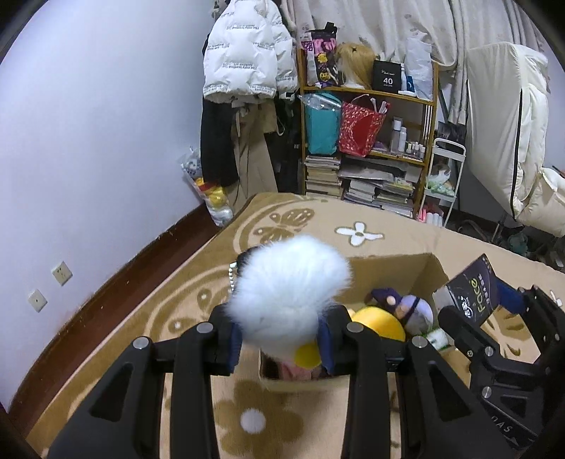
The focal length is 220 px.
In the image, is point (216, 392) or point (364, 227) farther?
point (364, 227)

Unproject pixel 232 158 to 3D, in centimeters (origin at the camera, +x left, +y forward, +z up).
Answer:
(24.5, 108.1, 37.4)

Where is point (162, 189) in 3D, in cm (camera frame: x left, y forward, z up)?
(63.5, 105.6, 22.5)

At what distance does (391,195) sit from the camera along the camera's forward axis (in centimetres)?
112.2

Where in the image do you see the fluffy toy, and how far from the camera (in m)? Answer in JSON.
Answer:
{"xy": [293, 286], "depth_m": 0.078}

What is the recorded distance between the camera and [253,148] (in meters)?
1.106

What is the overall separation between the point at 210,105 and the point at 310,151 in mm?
568

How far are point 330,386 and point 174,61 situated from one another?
139.6 cm

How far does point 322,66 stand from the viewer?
82.3 cm

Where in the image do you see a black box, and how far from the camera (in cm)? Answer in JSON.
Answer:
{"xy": [387, 75], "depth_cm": 74.9}

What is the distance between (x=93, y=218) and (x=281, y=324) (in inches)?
42.38

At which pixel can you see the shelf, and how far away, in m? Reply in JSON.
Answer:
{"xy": [368, 92], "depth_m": 0.828}

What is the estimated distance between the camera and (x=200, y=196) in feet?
4.324

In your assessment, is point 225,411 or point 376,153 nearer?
point 225,411

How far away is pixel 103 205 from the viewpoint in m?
0.763

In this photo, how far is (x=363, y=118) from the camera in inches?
33.69

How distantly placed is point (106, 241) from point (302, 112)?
1.180 metres

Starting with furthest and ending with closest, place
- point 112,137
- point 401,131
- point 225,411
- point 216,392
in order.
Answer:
point 401,131 > point 112,137 > point 216,392 > point 225,411

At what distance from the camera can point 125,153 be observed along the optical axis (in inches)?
31.26

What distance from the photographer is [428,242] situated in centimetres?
44.6
